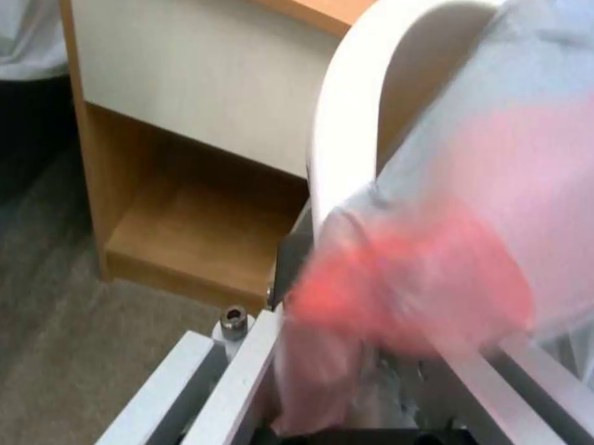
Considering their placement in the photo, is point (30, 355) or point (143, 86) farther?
point (30, 355)

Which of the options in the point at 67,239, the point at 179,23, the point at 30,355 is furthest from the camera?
the point at 67,239

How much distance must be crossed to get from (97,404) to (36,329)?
0.456 ft

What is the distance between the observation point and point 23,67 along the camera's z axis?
36.0 centimetres

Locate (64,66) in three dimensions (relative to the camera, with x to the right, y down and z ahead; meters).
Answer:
(-0.308, -0.155, 0.400)

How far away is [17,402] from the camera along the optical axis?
16.50 inches

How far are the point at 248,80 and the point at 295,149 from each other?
8.5 cm

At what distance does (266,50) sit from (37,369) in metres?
0.48

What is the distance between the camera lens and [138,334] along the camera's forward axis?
515 mm

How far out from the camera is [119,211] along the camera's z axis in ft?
1.77

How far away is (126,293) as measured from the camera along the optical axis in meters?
0.55

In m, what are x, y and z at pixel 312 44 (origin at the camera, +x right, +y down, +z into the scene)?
(0.016, -0.141, 0.322)

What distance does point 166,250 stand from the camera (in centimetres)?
54.7

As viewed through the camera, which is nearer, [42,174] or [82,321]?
[82,321]

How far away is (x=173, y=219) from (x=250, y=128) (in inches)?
11.41

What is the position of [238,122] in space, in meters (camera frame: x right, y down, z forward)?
(-0.073, -0.093, 0.378)

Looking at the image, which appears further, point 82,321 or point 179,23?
point 82,321

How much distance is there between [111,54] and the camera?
1.149ft

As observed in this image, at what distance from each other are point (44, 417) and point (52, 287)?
0.544 ft

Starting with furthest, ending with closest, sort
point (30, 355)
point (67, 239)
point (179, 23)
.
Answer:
1. point (67, 239)
2. point (30, 355)
3. point (179, 23)

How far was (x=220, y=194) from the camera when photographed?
668mm

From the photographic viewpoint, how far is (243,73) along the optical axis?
346mm

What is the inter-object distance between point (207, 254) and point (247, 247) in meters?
0.08
